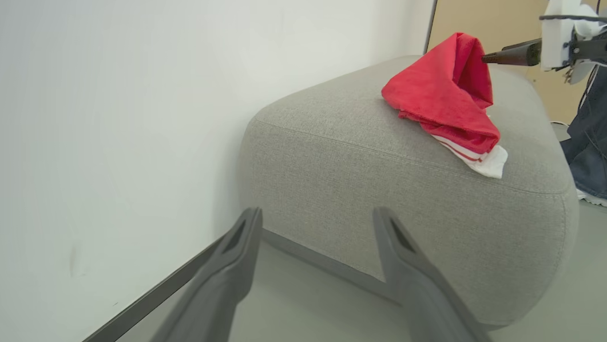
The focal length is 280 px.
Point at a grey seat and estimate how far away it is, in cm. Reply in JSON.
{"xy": [415, 166], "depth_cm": 38.9}
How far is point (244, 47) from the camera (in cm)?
51.5
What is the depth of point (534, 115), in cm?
51.1
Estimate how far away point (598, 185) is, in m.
0.827
